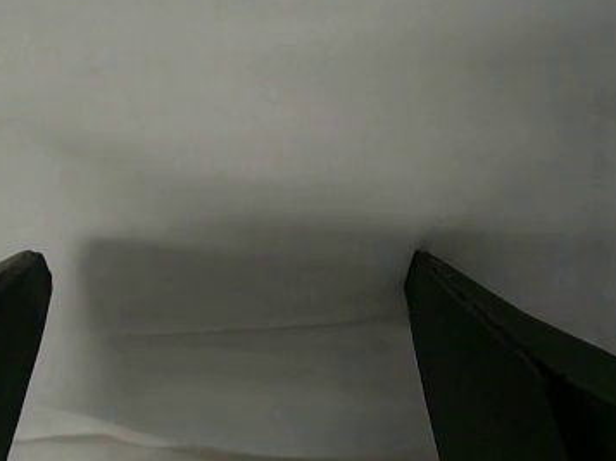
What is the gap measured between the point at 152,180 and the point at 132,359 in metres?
0.051

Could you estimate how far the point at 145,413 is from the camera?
18.3cm

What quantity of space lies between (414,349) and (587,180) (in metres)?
0.052

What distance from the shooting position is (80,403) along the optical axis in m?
0.187

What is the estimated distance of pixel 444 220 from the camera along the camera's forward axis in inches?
5.69

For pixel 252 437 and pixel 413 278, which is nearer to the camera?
pixel 413 278

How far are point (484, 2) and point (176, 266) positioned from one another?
0.298ft

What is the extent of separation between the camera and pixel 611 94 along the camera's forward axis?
0.128m

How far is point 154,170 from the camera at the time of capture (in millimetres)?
156

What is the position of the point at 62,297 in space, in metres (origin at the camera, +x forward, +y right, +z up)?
(0.176, -0.065, -0.018)

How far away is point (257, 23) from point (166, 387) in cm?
9.7

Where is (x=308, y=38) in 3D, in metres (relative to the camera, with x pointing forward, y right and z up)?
(0.137, 0.000, 0.039)

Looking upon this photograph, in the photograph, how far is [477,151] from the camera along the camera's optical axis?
0.138 meters

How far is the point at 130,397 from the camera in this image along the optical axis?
182mm

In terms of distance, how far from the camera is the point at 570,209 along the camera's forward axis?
138 millimetres

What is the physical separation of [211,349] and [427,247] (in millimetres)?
61

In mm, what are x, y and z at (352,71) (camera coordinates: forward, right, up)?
(138, 9, 33)

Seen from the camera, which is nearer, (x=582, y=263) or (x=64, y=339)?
(x=582, y=263)

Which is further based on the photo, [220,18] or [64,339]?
[64,339]

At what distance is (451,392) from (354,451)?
56 mm

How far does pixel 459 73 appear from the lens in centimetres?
13.3
